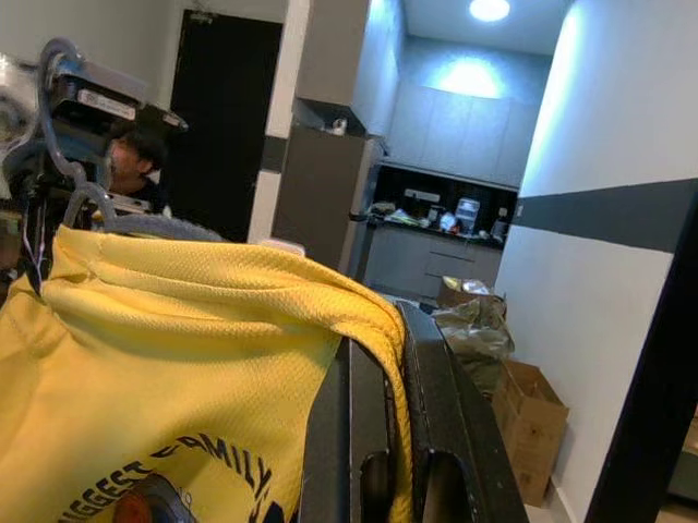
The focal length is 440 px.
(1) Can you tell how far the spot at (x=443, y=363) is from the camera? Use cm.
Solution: 8.0
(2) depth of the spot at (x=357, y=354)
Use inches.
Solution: 3.1
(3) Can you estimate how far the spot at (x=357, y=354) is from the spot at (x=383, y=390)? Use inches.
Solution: 0.3
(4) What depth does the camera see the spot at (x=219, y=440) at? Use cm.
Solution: 12.8
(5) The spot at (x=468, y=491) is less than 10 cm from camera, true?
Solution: yes
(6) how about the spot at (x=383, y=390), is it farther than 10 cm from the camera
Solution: no
